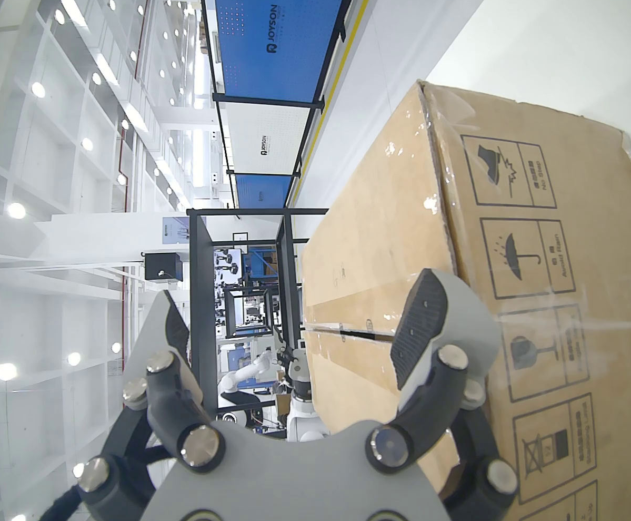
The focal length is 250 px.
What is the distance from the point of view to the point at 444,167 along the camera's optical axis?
11.4 centimetres

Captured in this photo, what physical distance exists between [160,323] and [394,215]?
12.6 centimetres

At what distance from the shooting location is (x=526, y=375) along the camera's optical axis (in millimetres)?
102

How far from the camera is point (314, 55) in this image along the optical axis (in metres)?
2.26

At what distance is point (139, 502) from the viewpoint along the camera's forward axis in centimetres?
5.7

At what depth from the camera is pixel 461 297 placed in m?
0.08

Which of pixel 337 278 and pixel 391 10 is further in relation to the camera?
pixel 391 10

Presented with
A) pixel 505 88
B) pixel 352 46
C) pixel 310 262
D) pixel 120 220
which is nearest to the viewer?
pixel 505 88

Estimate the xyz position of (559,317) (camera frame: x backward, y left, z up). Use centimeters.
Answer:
(-11.2, -10.9, -2.6)

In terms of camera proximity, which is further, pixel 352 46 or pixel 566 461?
pixel 352 46

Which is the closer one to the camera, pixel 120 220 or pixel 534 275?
pixel 534 275

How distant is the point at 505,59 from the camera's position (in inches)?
9.13

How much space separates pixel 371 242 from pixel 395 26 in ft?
6.31

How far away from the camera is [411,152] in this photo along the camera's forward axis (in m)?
0.13

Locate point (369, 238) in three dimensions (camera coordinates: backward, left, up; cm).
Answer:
(-17.4, -3.5, 1.1)

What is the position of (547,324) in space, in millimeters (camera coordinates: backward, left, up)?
(-109, -101, -28)

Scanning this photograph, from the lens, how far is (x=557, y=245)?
0.12 metres

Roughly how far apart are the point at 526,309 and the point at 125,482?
15.0cm

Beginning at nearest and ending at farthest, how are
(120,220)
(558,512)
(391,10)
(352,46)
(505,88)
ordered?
(558,512) < (505,88) < (391,10) < (352,46) < (120,220)

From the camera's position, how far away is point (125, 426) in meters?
0.07

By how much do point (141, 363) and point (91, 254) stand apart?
11.505 feet

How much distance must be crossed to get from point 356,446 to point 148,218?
3383 mm

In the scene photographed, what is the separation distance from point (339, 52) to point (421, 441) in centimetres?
297.1
